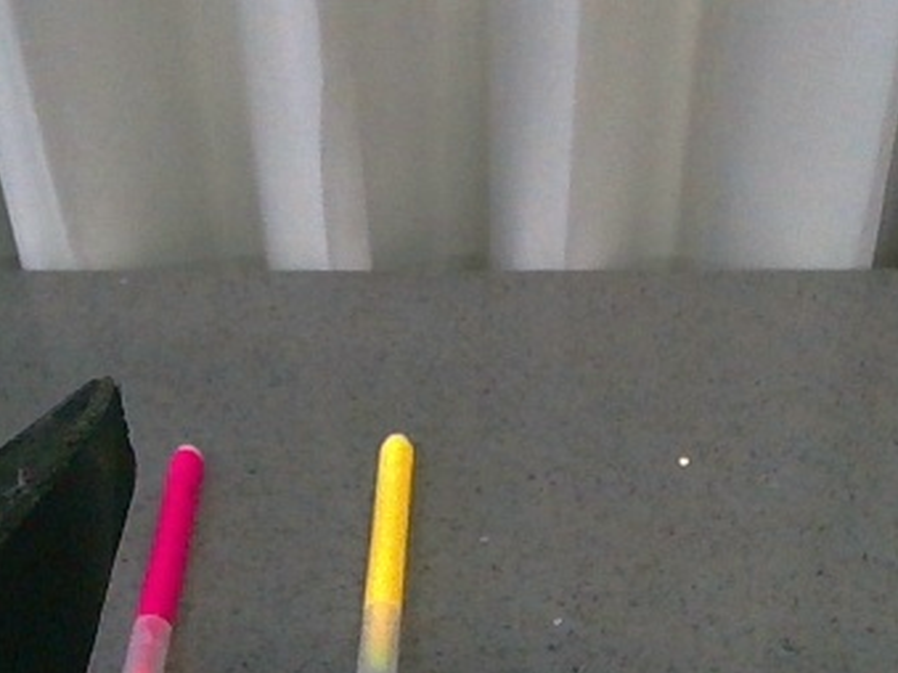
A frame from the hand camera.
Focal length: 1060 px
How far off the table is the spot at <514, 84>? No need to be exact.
It's 0.12 metres up.
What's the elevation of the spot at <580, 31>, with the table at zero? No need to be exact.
Its height is 0.15 metres.
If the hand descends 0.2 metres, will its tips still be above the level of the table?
Yes
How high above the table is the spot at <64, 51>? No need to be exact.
Its height is 0.14 metres.
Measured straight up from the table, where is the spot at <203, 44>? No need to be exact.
Its height is 0.13 metres.
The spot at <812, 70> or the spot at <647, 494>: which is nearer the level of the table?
It's the spot at <647, 494>.
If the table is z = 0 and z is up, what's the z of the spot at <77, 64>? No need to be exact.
It's 0.13 metres up.
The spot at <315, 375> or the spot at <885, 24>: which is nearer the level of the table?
The spot at <315, 375> is lower.
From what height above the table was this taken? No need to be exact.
The camera is at 0.36 metres.
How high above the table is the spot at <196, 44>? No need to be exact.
It's 0.13 metres up.
